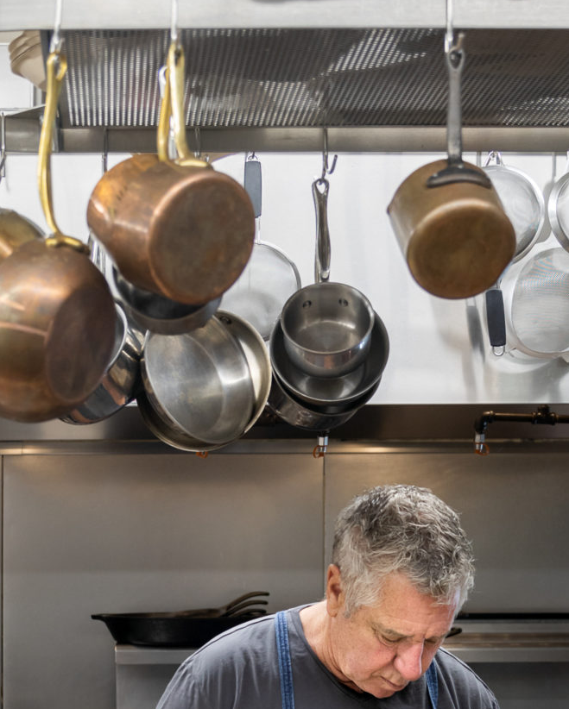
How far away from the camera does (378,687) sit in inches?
94.9

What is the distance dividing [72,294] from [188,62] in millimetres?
410

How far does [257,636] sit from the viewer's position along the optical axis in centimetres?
252

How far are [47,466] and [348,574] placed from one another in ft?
7.44

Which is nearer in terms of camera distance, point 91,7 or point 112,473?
point 91,7

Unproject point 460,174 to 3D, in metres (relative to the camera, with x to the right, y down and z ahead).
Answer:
(0.23, -0.23, 2.05)

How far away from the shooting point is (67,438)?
14.3 ft

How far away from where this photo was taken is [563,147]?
2.87 meters

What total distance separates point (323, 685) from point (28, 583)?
215 centimetres

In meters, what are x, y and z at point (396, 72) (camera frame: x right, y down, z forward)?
(0.15, -0.38, 2.20)

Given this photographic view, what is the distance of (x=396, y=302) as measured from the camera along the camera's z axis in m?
3.69

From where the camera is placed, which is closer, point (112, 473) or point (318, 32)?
point (318, 32)

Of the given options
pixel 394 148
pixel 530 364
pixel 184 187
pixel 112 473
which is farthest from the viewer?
pixel 112 473

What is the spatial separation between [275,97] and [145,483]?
91.4 inches

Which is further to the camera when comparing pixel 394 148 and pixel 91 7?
pixel 394 148

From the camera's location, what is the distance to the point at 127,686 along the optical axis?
4105 millimetres

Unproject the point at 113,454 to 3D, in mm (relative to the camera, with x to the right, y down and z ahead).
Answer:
(-477, 284, 4483)

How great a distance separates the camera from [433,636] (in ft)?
7.61

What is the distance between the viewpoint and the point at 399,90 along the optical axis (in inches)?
90.1

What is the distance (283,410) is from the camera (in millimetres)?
3401

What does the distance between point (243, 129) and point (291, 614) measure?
78 centimetres

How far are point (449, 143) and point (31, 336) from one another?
0.58 meters

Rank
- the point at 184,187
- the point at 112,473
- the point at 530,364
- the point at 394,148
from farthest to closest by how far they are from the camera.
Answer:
the point at 112,473 → the point at 530,364 → the point at 394,148 → the point at 184,187
